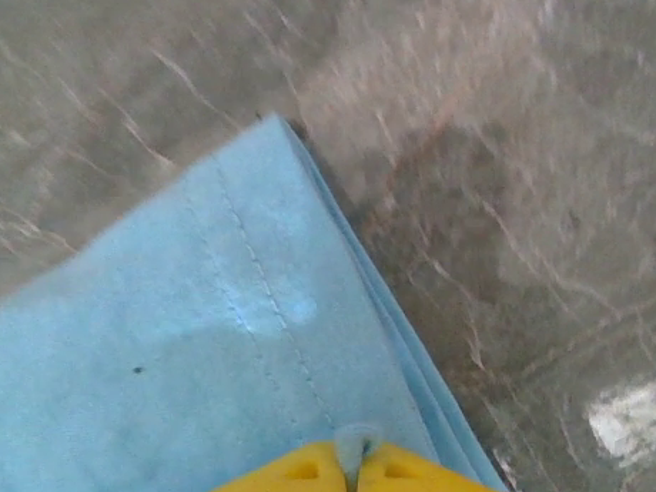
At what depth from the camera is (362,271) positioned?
10.9 centimetres

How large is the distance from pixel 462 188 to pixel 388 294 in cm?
2.5

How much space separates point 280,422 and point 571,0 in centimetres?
9.7

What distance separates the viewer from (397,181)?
0.11 m

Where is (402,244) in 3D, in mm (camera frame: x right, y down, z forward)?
(15, 0, 110)

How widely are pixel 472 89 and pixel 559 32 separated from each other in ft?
0.06

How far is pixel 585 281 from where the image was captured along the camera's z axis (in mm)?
105

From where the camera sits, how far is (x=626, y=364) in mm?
105

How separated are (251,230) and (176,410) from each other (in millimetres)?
41

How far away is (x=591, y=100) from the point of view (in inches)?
3.96

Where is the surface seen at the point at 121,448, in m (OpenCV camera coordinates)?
(-0.044, 0.043, 0.119)

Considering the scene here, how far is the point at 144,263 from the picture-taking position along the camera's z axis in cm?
11.6

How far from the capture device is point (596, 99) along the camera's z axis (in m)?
0.10

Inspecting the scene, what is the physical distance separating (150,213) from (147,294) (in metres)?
0.02

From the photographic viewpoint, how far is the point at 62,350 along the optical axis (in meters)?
0.12

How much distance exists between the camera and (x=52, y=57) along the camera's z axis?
118mm

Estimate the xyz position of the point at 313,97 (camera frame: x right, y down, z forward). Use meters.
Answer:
(-0.003, -0.029, 0.110)

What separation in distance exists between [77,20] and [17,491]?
0.10m
